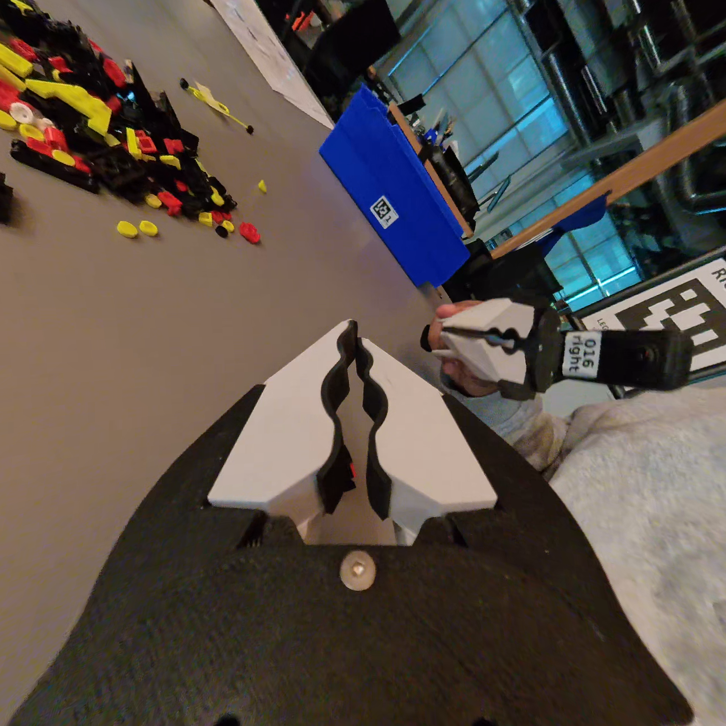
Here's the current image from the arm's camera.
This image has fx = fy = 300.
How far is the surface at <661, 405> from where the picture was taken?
315 mm
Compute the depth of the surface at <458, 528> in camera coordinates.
60 mm
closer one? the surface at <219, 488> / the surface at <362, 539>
the surface at <219, 488>
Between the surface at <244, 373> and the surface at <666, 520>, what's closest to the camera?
the surface at <244, 373>
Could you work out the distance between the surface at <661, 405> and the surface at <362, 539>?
341 mm
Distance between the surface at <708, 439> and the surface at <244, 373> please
372 mm
